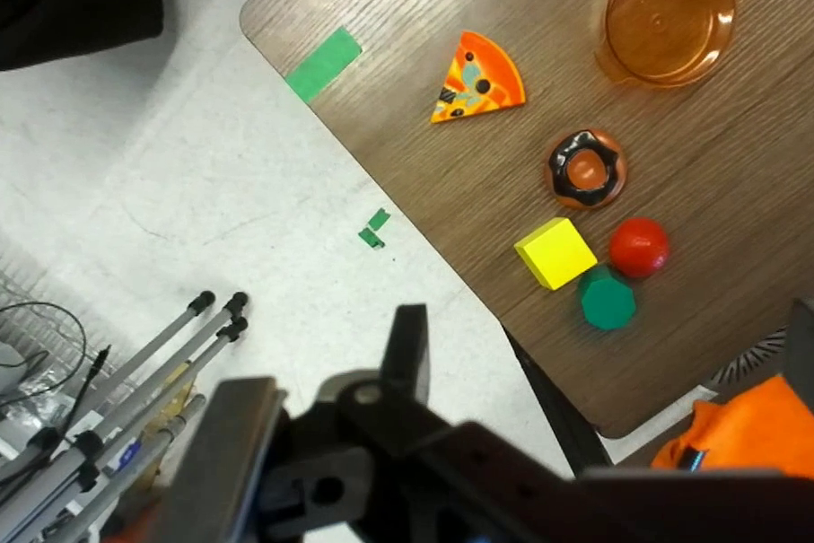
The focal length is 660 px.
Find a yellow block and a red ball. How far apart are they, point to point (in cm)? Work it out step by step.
Yellow block: at (553, 251), depth ≈ 48.1 cm
Red ball: at (637, 249), depth ≈ 47.0 cm
Difference in the image plane ≈ 5.9 cm
Depth difference = 48.1 - 47.0 = 1.1 cm
Distance = √(difference in the image plane² + depth difference²) = √(5.9² + 1.1²) = 6.0 cm
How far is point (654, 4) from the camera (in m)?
0.46
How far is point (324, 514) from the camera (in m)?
0.11
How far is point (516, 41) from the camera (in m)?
0.47
